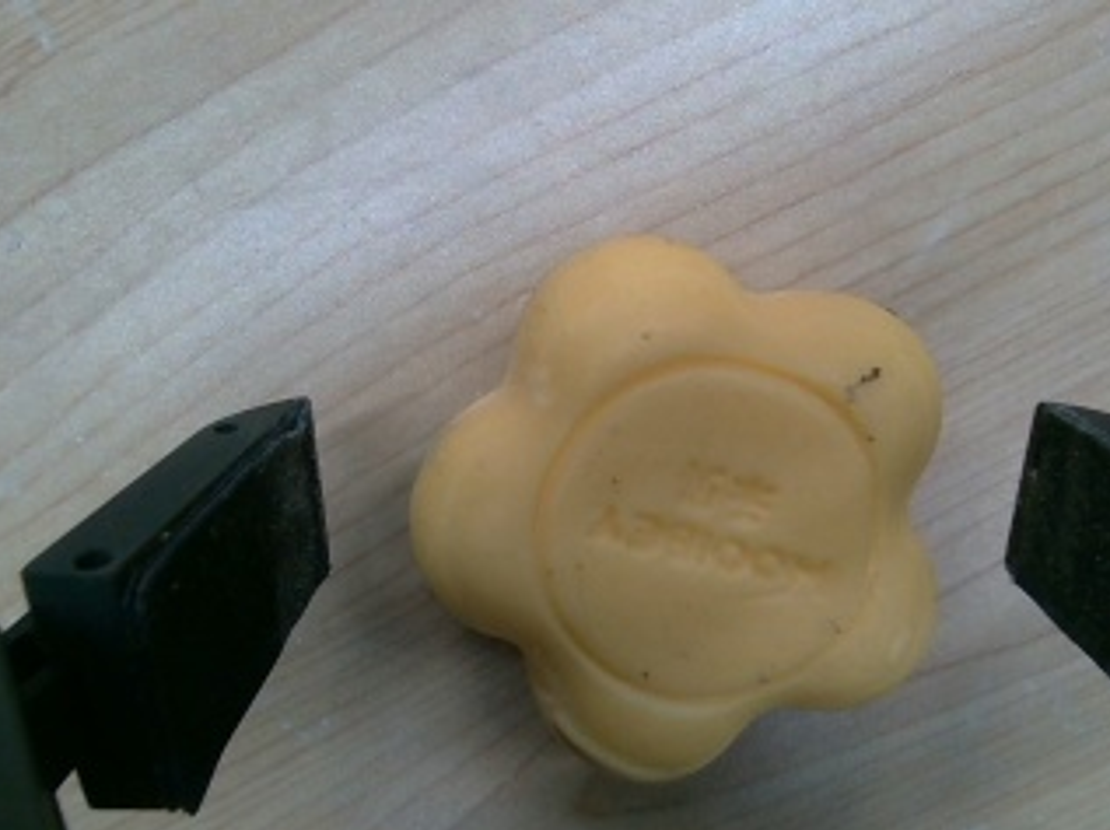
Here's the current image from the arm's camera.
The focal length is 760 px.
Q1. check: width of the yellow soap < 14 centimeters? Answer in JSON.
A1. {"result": true}

